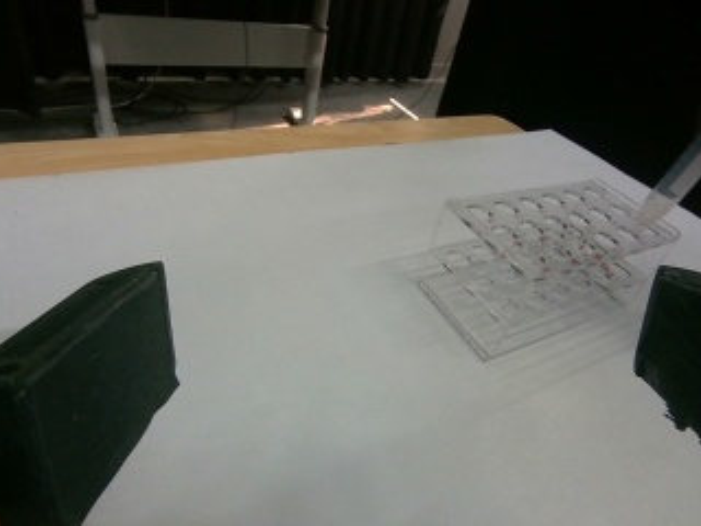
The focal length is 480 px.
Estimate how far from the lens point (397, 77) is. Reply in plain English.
About 102.7 inches from the camera.

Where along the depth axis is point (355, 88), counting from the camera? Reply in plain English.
96.0 inches.

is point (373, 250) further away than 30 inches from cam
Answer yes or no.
No.

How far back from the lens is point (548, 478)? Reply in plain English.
Roughly 9.6 inches.

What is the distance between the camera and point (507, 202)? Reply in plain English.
It's roughly 12.7 inches from the lens.

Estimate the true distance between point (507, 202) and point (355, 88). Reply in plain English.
That's roughly 89.9 inches.

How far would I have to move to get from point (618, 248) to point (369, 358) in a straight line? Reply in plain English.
It's about 6.9 inches.

